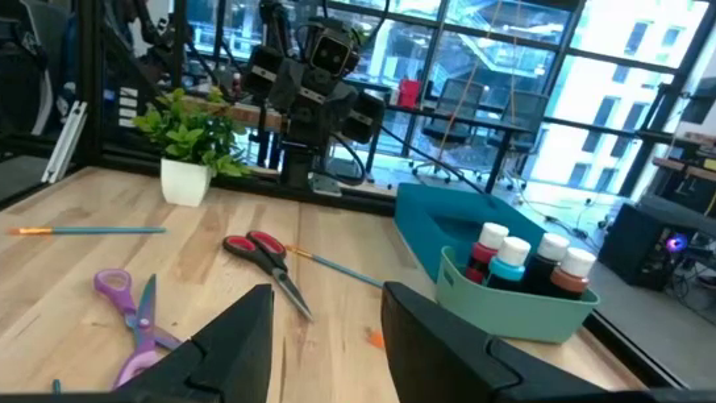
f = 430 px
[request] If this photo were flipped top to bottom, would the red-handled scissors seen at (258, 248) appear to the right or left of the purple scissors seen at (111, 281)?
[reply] right
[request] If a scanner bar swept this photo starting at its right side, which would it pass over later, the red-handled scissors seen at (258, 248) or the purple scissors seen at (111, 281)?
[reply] the purple scissors
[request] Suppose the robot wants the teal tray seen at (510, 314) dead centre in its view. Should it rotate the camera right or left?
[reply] right
